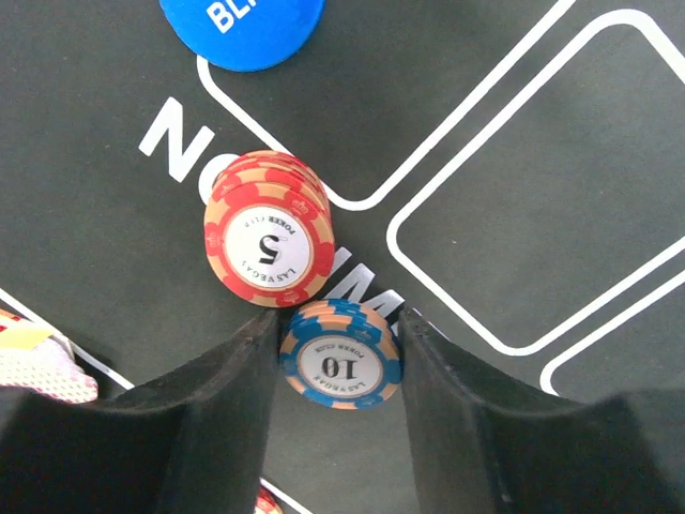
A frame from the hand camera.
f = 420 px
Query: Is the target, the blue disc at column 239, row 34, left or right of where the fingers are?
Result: left
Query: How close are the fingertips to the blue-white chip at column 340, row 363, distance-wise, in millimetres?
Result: approximately 20 mm
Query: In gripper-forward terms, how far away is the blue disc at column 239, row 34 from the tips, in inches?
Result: approximately 1.7 in
